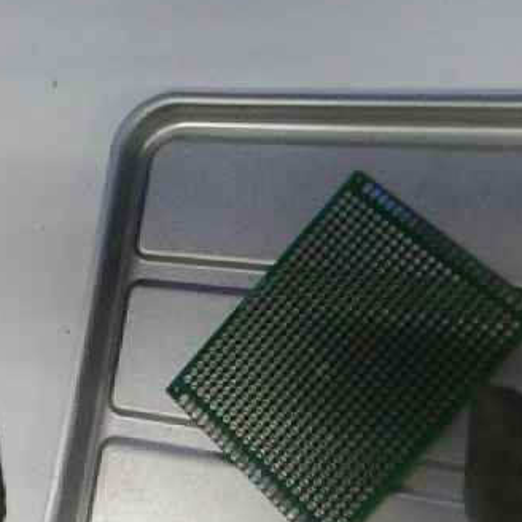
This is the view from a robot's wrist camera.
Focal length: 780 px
### Where is the green perforated circuit board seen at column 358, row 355 left-right relative to the gripper fingers, and how far?
right by 33 mm

### How long is a straight line from the fingertips to the silver-grey metal tray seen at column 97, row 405?
112 mm

### Give the along-axis distance from the fingertip plane to the green perforated circuit board.
83 mm

